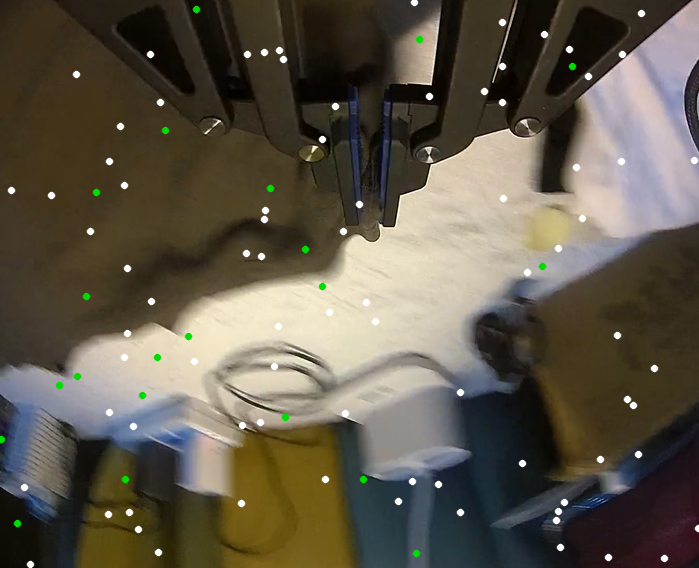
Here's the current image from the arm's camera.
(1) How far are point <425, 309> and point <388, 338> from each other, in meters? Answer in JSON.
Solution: {"result_m": 0.04}
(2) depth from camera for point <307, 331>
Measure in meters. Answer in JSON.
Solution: {"result_m": 0.21}
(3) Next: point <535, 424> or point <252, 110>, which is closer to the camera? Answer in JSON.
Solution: {"result": "point <252, 110>"}
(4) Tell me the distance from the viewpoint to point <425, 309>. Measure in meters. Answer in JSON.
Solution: {"result_m": 0.20}
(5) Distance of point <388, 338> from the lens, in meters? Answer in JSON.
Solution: {"result_m": 0.22}
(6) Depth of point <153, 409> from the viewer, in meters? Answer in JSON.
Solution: {"result_m": 0.28}
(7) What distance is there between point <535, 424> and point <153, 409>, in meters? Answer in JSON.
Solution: {"result_m": 0.39}
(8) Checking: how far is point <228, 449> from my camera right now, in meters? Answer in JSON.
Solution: {"result_m": 0.29}
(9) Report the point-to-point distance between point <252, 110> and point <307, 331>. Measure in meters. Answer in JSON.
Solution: {"result_m": 0.16}
